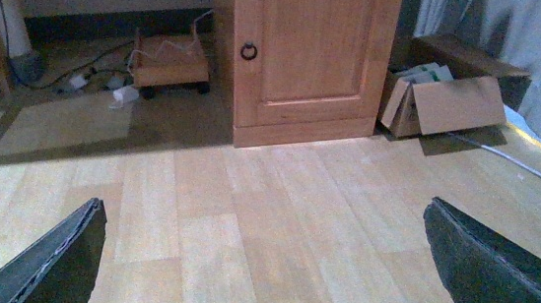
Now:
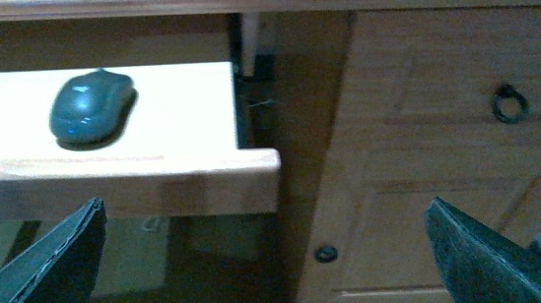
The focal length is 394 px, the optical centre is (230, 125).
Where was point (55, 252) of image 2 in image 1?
on the gripper
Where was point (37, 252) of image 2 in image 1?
on the gripper
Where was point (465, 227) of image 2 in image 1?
on the gripper
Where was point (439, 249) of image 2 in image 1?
on the gripper
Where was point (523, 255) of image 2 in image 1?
on the gripper
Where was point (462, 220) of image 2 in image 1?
on the gripper
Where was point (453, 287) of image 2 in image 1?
on the gripper
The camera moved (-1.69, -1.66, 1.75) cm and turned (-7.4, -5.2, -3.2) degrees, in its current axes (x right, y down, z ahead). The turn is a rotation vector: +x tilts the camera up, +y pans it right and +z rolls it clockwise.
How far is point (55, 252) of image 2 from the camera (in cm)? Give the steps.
In image 1: it moves with the camera, so can't triangulate
Depth ≈ 7.8 cm
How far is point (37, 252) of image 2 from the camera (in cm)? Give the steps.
In image 1: it moves with the camera, so can't triangulate
Depth ≈ 7.8 cm
